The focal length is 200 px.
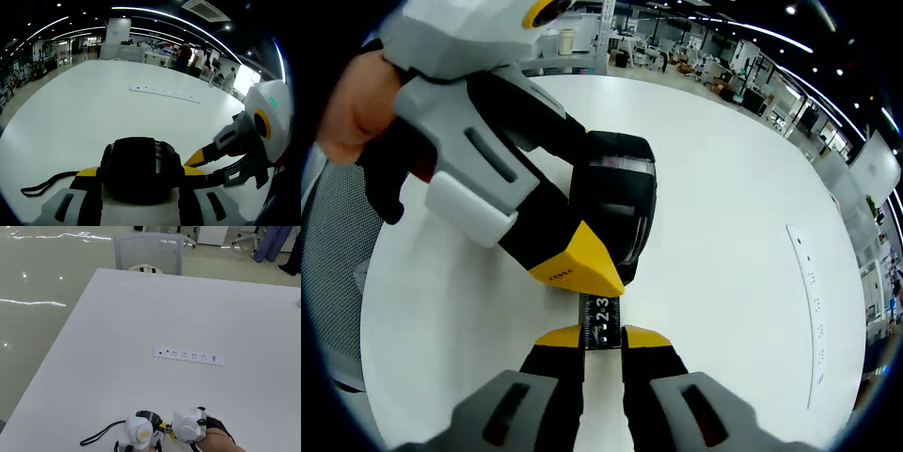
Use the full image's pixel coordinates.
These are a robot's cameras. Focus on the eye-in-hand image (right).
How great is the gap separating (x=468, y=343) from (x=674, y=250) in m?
0.187

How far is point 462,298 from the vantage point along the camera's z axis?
12.3 cm

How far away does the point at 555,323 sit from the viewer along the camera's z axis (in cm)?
12.7

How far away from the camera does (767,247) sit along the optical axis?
0.185m

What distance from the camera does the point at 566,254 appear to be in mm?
71

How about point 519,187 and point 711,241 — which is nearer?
point 519,187

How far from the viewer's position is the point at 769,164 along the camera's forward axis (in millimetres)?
302

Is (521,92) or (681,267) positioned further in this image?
(681,267)

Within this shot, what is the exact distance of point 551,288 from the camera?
0.457ft

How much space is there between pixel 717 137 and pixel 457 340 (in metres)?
0.461

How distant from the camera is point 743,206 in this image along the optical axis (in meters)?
0.213

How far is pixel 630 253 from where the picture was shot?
102 millimetres

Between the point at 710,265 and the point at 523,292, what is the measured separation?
0.528 feet

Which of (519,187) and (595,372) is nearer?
(519,187)

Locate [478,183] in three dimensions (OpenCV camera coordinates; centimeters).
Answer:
(-3.7, -1.5, 4.9)

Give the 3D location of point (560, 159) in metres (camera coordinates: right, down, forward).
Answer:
(-0.051, -0.082, 0.209)

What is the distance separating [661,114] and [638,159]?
0.288 m
